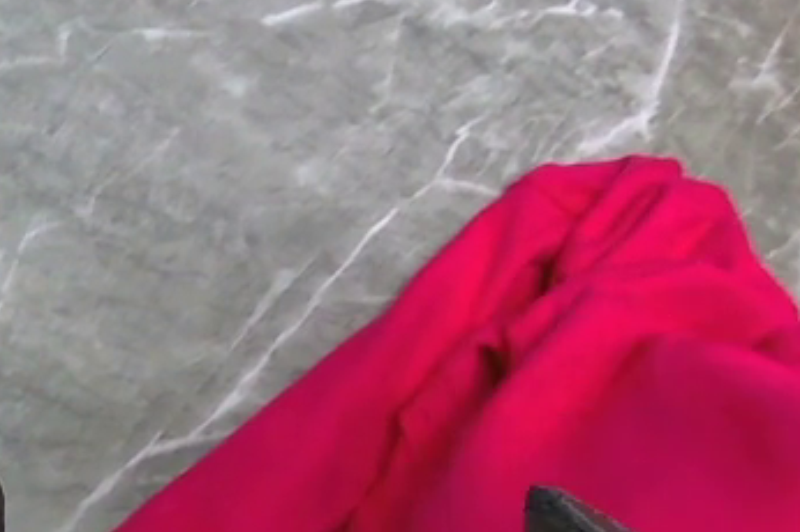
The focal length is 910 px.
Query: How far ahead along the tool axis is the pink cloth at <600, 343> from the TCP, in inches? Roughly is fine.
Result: It's 4 inches.
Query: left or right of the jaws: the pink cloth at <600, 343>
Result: My answer: right.
